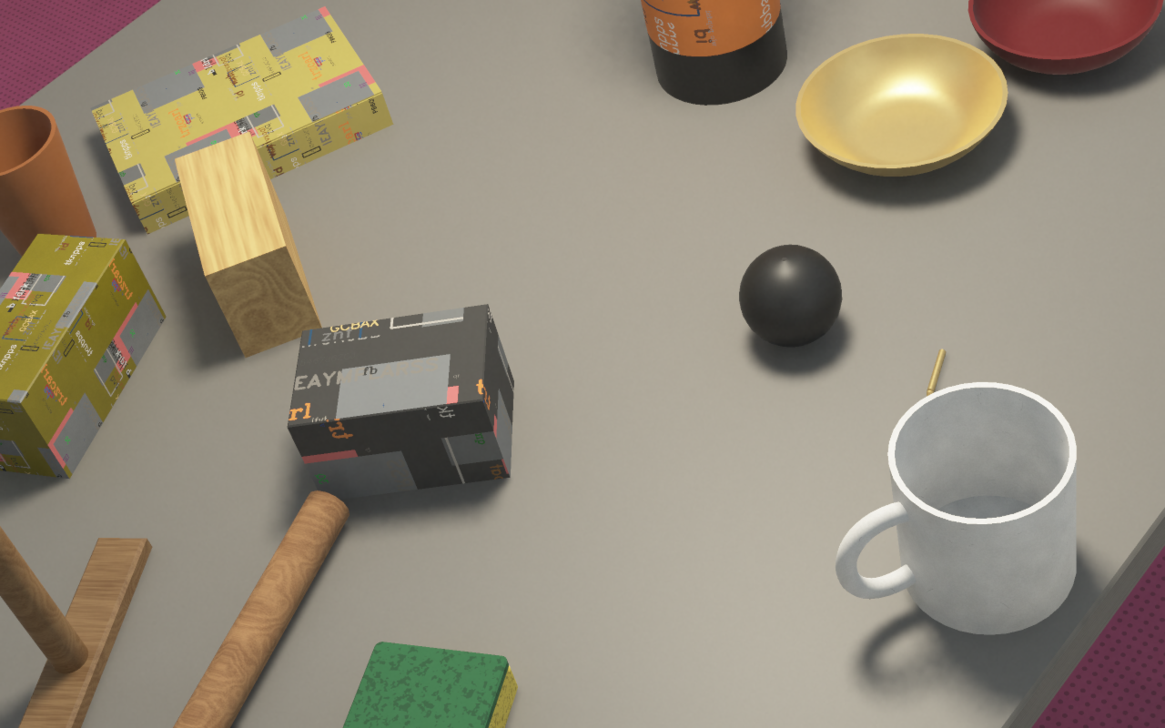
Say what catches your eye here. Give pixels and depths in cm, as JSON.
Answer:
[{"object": "book", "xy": [235, 94], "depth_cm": 121.8}]

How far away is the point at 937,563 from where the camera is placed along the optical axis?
0.81 m

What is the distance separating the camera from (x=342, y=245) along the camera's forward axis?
1.13 meters

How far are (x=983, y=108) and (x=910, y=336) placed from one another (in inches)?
7.06

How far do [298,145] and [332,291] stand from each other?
5.33 inches

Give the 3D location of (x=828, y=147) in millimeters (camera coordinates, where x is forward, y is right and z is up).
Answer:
(1076, 150, 132)

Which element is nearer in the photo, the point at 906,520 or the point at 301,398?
the point at 906,520

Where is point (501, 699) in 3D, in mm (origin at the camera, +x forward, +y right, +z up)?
(850, -39, -161)

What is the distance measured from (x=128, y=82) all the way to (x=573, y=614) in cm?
62.4

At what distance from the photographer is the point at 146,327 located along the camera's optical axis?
3.596ft

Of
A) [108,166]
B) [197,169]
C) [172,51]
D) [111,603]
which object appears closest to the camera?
[111,603]

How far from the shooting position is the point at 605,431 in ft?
3.20

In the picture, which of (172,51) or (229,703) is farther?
(172,51)

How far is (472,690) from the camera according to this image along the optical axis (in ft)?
2.77

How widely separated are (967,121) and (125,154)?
0.56m

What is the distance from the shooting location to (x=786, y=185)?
1.08 metres

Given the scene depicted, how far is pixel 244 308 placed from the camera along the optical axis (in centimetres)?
105.0

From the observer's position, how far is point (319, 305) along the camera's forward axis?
3.592 feet
